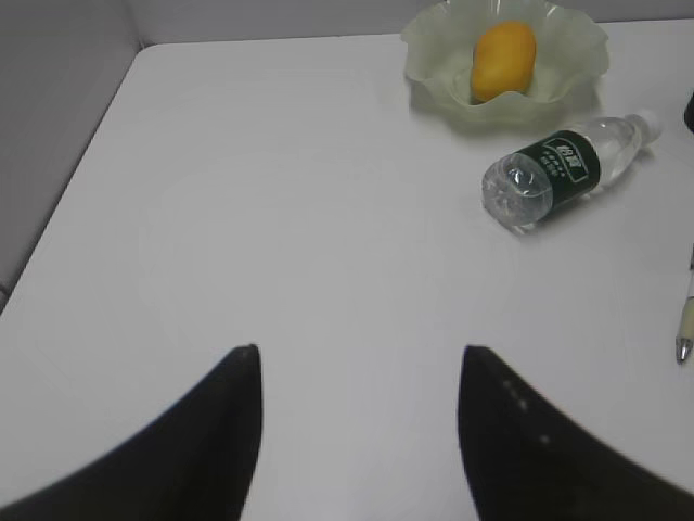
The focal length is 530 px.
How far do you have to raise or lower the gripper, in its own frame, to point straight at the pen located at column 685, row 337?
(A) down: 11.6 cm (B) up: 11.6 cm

A

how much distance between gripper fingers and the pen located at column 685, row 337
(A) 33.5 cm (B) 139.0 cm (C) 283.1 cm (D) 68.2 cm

A

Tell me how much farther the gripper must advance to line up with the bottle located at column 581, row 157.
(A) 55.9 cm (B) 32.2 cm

B

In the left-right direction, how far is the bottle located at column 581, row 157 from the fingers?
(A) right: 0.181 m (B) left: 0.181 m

A

